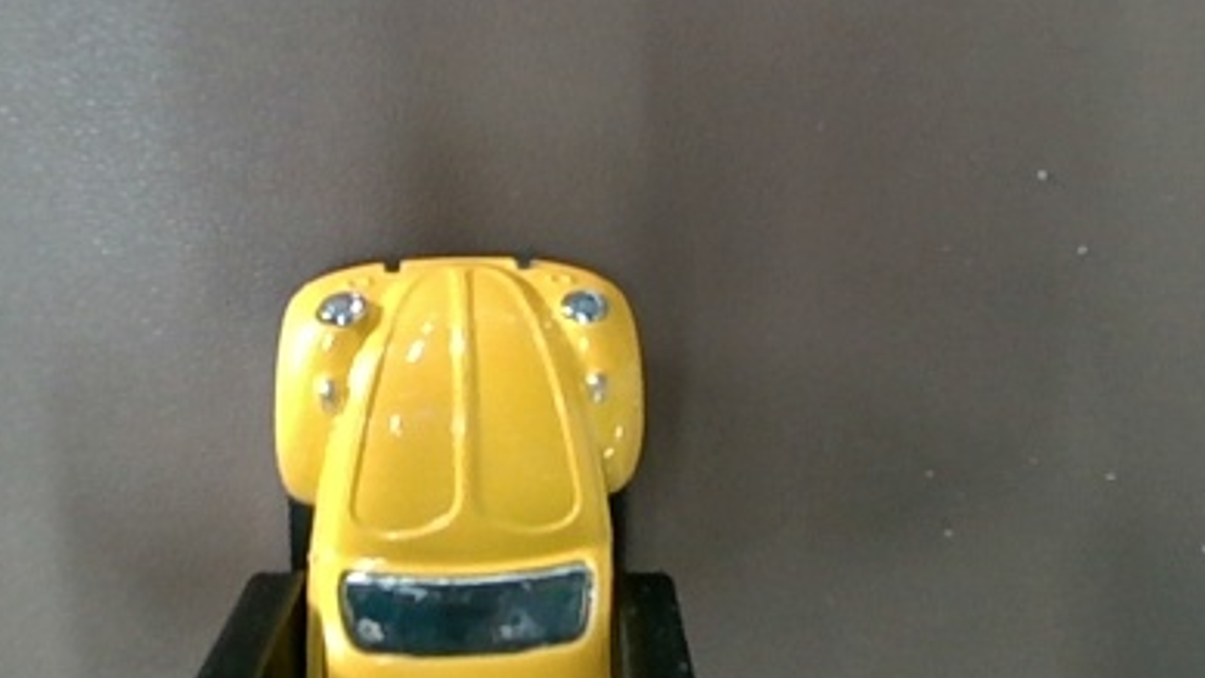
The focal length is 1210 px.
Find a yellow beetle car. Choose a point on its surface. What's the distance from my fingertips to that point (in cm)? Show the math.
Where the fingertips would meet: pixel (457, 637), depth ≈ 16.4 cm
Yellow beetle car: pixel (456, 394), depth ≈ 14.1 cm
Forward = object depth - fingertip depth = 14.1 - 16.4 = -2.3 cm
Right of the fingertips ≈ 0.1 cm
Down from the fingertips ≈ -3.8 cm
Total distance = sqrt(forward^2 + right^2 + down^2) = sqrt((-2.3)^2 + 0.1^2 + (-3.8)^2) = 4.4 cm
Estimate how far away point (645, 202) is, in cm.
16.9
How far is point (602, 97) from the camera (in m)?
0.167
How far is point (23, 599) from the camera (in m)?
0.164
